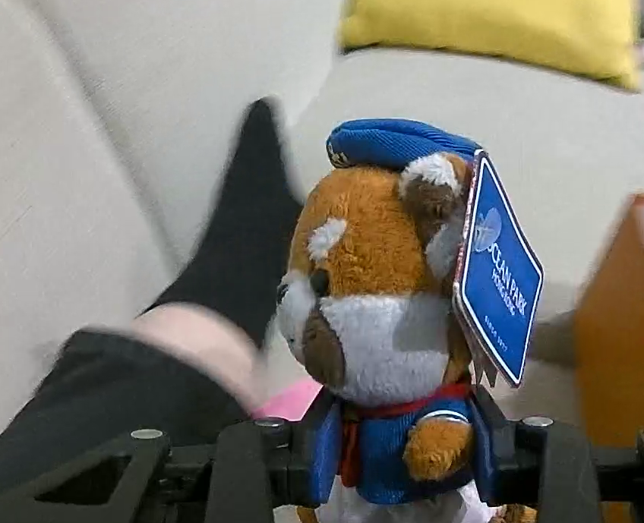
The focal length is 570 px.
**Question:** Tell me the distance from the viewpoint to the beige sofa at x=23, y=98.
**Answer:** approx. 11.5 inches

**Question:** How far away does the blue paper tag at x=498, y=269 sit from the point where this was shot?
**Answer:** approx. 4.8 inches

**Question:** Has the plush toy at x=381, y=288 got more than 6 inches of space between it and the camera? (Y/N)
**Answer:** N

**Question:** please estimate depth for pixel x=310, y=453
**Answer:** approx. 3.9 inches

